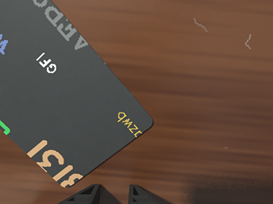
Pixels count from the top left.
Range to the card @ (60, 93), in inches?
~3.2 in
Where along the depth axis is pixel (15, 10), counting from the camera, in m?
~0.074 m
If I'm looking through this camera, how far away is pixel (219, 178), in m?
~0.092 m
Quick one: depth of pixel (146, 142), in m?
~0.088 m
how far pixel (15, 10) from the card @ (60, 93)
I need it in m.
~0.034 m
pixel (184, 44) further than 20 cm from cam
no
